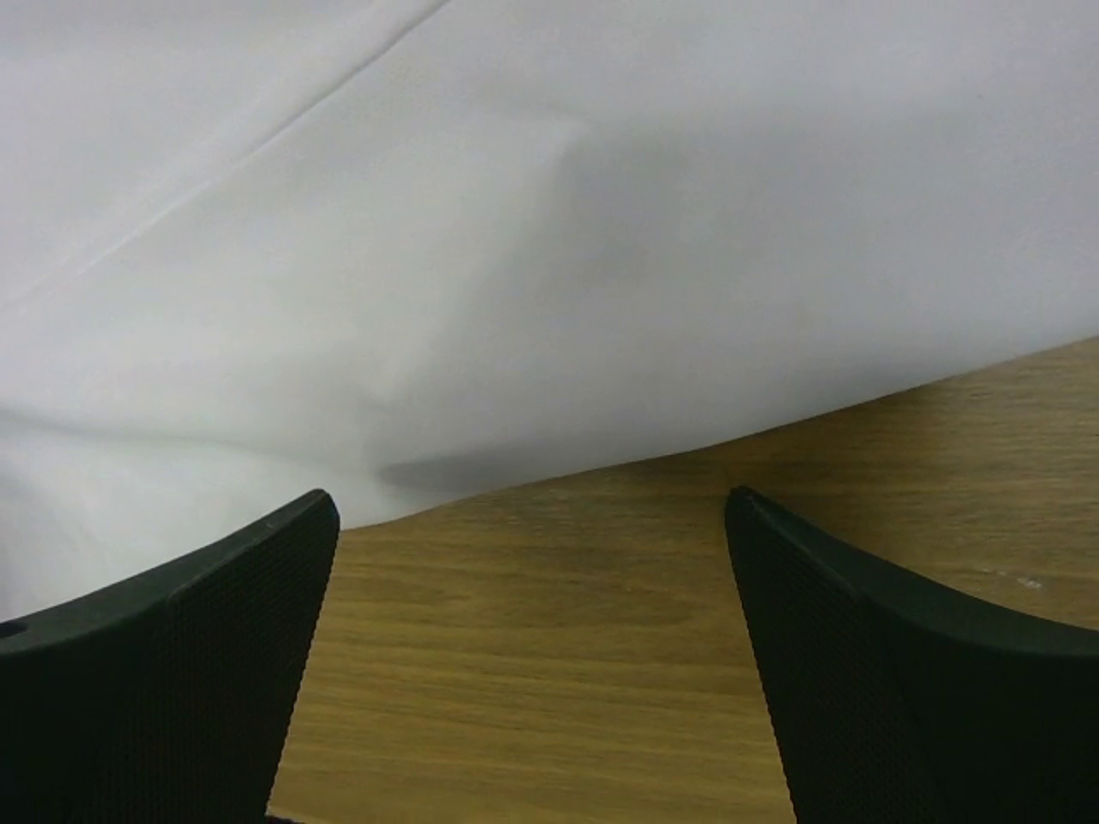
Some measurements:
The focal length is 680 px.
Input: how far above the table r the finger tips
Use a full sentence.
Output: To bring its tips level with the table, the hand must descend 1.7 cm.
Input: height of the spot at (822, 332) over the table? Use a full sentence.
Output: Measured up from the table, the spot at (822, 332) is at 0.0 cm.
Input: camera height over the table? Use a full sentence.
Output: The lens's height over the table is 13.8 cm.
